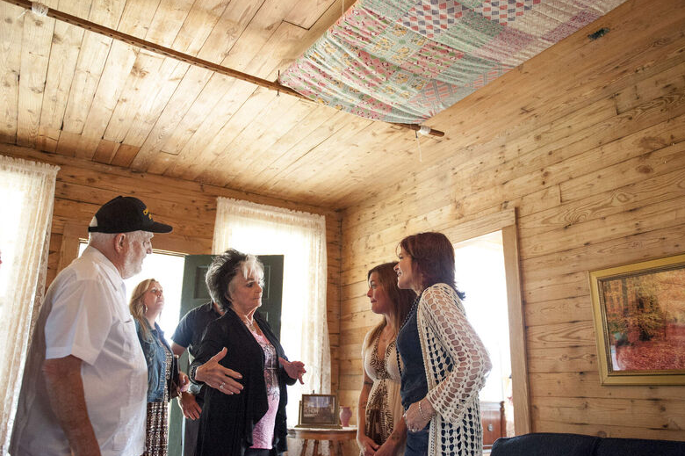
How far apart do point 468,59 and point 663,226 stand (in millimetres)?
1418

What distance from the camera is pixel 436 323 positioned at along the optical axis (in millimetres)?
1743

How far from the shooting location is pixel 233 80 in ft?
11.1

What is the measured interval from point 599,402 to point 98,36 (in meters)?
3.42

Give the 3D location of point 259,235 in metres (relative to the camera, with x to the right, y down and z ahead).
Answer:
(-0.81, 0.08, 5.30)

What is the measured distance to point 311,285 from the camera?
541 centimetres

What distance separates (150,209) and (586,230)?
3.51 meters

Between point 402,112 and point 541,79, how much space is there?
1.01 meters

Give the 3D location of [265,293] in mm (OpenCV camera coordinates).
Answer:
(-663, 560, 4684)

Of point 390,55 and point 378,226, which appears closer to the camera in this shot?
point 390,55

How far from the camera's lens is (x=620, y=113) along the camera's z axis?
10.5 feet

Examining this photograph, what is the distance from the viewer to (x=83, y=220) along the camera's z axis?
4.54 meters

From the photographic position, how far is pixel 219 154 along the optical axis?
14.9 feet

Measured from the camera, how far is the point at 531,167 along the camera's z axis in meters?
3.72

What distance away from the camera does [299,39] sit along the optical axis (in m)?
3.00

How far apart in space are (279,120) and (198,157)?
104cm

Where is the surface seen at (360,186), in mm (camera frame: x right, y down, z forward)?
(174, -401, 5258)

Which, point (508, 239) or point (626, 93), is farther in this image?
point (508, 239)

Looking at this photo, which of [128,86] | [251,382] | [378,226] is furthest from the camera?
[378,226]

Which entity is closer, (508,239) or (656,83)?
(656,83)

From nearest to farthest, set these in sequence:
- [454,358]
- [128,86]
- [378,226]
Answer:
1. [454,358]
2. [128,86]
3. [378,226]

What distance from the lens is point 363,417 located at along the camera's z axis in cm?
258

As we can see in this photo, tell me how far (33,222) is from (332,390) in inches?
120
